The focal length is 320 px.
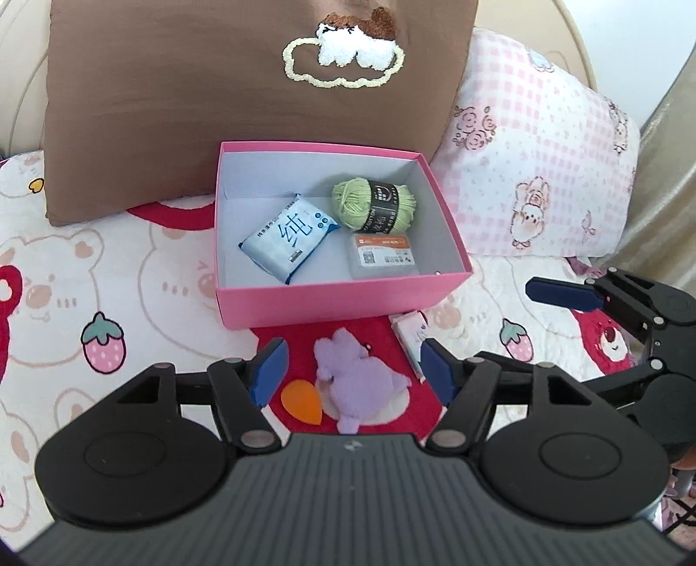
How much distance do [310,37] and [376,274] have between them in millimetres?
326

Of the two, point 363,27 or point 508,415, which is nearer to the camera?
point 363,27

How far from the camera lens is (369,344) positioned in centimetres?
40.0

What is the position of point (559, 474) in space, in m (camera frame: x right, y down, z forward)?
(0.040, 0.039, 0.043)

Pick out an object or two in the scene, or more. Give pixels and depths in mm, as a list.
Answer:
- brown pillow [217,100]: 337 mm
- green yarn ball [372,202]: 428 mm
- blue wipes pack [289,237]: 424 mm
- orange teardrop sponge [302,400]: 324 mm
- purple plush toy [356,378]: 340 mm
- pink checked pillow [544,173]: 503 mm

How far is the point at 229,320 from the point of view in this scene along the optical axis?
0.334m

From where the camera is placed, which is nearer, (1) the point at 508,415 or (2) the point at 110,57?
(2) the point at 110,57

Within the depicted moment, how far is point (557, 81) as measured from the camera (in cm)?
43.1

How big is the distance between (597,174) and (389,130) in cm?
49.7

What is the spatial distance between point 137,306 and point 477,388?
391 millimetres

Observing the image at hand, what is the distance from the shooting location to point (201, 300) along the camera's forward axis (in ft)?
1.212

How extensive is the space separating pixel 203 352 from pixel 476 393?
0.334m

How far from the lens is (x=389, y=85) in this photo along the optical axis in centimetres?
37.8

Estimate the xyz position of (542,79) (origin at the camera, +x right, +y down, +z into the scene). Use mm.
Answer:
(335, -331, 422)

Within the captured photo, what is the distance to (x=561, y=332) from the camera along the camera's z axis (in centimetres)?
49.7

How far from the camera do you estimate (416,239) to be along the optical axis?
469mm

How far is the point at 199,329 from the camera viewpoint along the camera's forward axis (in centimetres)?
34.9

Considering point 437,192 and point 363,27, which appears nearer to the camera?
point 363,27
